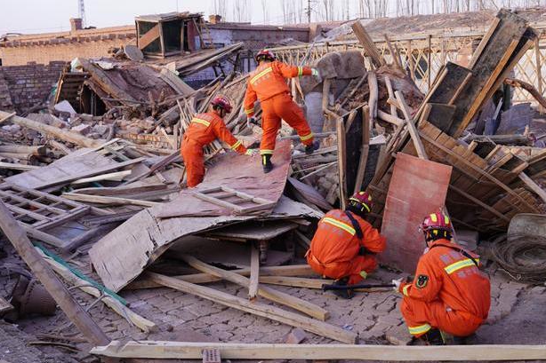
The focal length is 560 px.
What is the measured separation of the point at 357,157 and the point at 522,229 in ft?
7.18

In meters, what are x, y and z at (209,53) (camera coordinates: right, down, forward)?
(-2.35, -4.74, 20.67)

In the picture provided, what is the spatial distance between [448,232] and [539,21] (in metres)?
22.2

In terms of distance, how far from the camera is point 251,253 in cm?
651

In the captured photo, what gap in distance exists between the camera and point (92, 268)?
6.76 meters

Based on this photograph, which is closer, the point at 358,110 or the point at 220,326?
the point at 220,326

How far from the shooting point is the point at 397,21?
108 ft

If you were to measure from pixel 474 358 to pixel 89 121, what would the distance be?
13831 mm

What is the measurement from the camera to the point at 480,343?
16.1ft

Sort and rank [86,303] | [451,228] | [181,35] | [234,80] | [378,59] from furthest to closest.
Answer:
[181,35]
[234,80]
[378,59]
[86,303]
[451,228]

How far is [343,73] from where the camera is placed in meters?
10.4

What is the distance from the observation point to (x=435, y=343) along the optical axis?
4766mm

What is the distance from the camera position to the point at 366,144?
696cm

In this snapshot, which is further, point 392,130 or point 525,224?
point 392,130

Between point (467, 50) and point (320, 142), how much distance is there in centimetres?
481

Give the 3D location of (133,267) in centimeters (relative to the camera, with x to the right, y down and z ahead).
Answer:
(-150, 93, 614)

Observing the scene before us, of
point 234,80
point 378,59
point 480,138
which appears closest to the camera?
point 480,138

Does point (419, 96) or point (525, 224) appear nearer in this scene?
point (525, 224)

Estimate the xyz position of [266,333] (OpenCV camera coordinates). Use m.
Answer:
(-0.06, 1.42, 5.29)

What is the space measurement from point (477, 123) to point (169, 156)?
18.8ft

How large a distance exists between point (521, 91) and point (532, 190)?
15.0 meters

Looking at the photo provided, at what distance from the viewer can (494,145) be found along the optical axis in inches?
251

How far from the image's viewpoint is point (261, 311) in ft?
18.0
